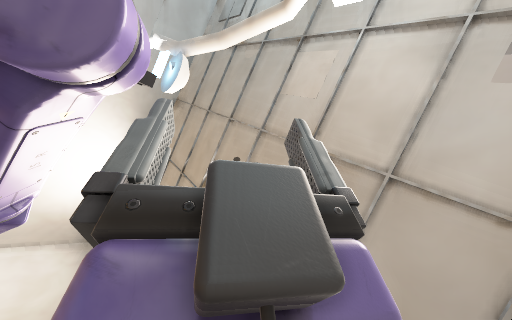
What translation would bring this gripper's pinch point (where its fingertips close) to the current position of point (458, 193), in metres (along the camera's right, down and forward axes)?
(0.986, 0.190, 0.733)

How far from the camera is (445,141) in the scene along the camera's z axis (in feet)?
3.150

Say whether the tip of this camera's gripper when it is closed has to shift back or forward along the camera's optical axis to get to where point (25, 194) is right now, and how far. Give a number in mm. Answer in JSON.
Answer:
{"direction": "forward", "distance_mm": 46}

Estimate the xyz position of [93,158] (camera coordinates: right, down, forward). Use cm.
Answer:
(-260.0, -2.4, 296.8)

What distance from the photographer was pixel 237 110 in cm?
216.8

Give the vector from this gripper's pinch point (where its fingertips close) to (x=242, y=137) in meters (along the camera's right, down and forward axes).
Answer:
(-0.128, -0.212, 1.843)

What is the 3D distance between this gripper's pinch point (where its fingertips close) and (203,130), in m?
2.535

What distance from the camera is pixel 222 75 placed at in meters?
2.510

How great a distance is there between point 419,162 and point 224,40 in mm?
1510

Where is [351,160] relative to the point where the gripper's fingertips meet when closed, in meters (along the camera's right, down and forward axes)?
(0.635, 0.033, 1.045)

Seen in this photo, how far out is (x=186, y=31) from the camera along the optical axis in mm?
3181

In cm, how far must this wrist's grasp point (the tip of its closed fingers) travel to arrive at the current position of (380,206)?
121.4

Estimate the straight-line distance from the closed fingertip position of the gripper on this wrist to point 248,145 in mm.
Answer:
1758

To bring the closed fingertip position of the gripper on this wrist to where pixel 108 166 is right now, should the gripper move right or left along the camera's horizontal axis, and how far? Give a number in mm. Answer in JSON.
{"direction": "left", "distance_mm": 48}

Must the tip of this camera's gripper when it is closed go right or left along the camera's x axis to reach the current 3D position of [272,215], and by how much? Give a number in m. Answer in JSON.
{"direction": "right", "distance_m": 0.021}

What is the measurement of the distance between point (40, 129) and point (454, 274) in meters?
1.376

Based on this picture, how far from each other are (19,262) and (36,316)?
951mm

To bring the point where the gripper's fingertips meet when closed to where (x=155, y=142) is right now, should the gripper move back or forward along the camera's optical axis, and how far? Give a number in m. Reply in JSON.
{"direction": "back", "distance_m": 0.054}

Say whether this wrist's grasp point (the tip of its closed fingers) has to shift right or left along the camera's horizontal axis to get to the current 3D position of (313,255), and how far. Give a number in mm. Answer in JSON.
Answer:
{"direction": "right", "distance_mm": 30}

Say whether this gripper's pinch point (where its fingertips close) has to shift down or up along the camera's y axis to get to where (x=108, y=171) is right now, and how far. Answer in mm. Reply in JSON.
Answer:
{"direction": "down", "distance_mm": 35}
